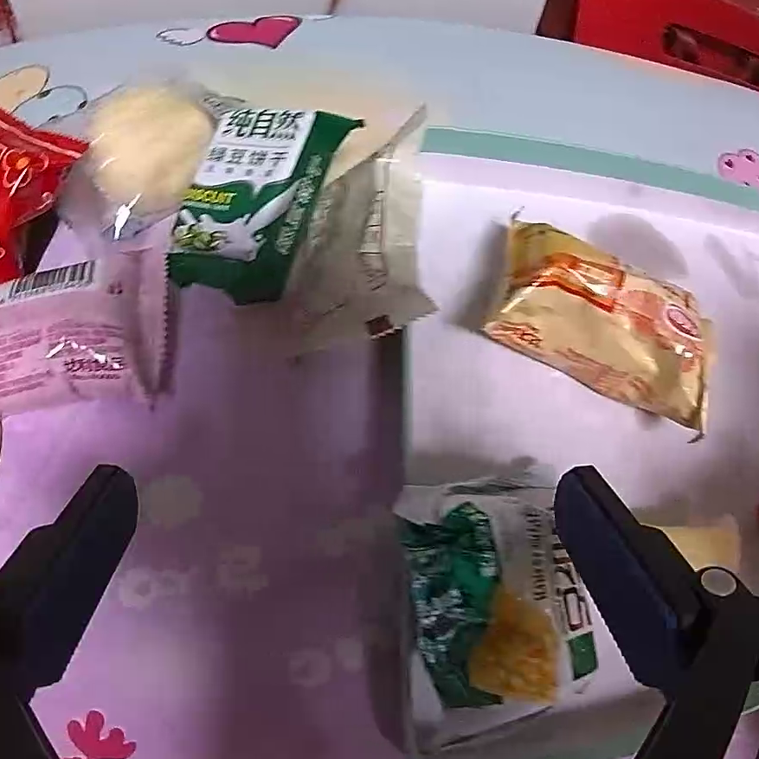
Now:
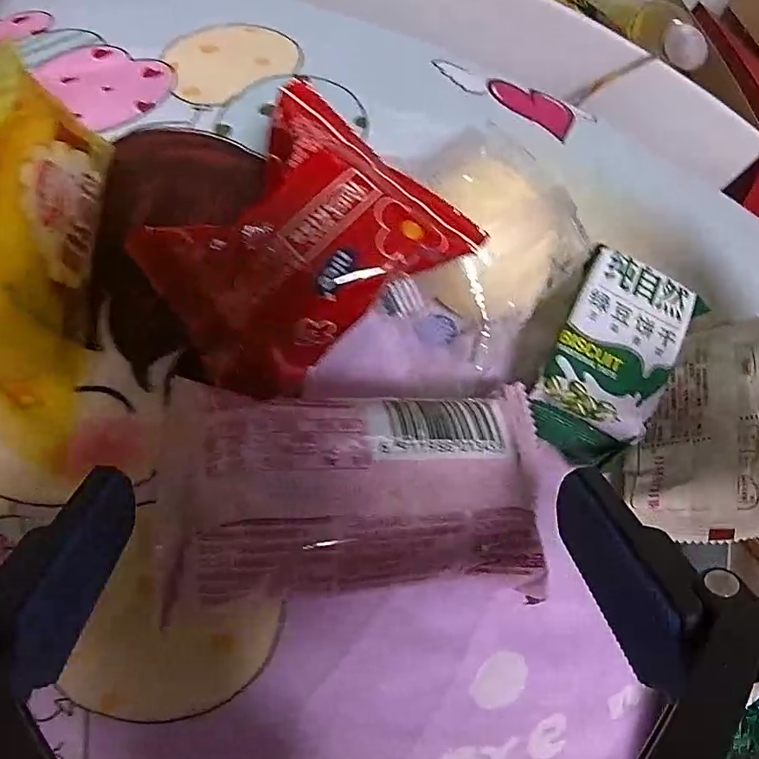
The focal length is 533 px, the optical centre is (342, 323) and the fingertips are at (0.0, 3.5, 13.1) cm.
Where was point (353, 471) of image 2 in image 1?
out of view
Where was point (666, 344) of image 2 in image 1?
[278, 163]
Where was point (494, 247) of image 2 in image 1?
[116, 150]
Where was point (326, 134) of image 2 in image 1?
out of view
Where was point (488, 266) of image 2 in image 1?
[108, 165]
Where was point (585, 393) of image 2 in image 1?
[201, 230]
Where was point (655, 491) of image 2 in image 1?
[301, 299]
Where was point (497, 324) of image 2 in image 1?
[134, 206]
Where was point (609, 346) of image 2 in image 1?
[224, 186]
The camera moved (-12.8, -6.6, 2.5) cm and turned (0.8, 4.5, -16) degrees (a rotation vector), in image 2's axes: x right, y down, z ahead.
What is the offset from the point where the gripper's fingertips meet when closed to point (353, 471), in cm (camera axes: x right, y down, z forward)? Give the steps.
Match in image 1: out of view, so can't triangulate
Depth ≈ 11.1 cm
Right of the camera = (x - centre x) * depth / focal length = (353 - 342) * 11.1 / 533 = 0.2 cm
Down from the camera = (y - centre y) * depth / focal length = (471 - 323) * 11.1 / 533 = 3.1 cm
From the fingertips = (right, down, depth) - fingertips = (0.2, 3.1, 11.1) - (0.0, 3.5, 13.1) = (0.2, -0.4, -2.0) cm
Between the fingers? yes
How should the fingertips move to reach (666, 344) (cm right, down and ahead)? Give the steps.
Match in image 1: (278, 163)
Lens distortion: too large to triangulate
Depth ≈ 15.3 cm
Right of the camera ≈ 10.7 cm
Down from the camera ≈ 0.7 cm
From the fingertips = (right, down, depth) - fingertips = (10.7, 0.7, 15.3) - (0.0, 3.5, 13.1) = (10.7, -2.8, 2.2) cm
Between the fingers? no
